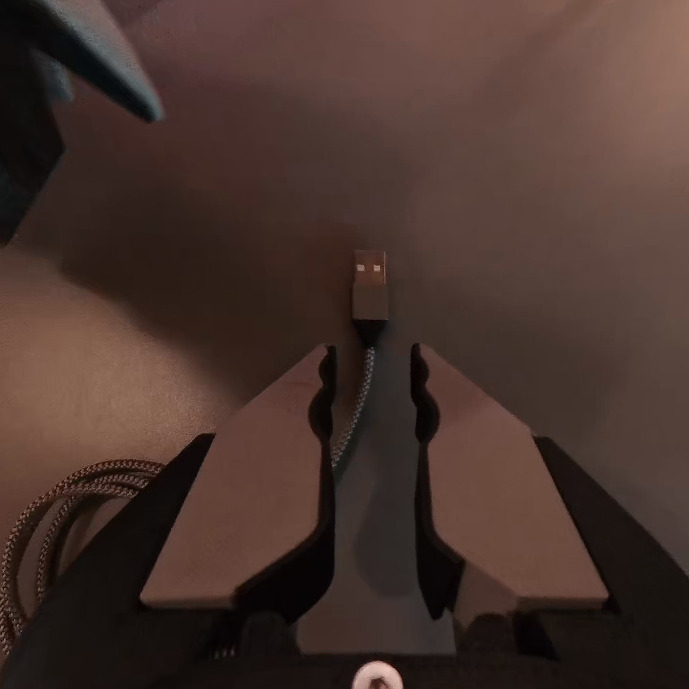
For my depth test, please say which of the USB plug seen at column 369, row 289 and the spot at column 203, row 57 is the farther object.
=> spot at column 203, row 57
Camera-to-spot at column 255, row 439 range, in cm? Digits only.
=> 9.3
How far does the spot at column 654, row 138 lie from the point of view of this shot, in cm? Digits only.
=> 16.8
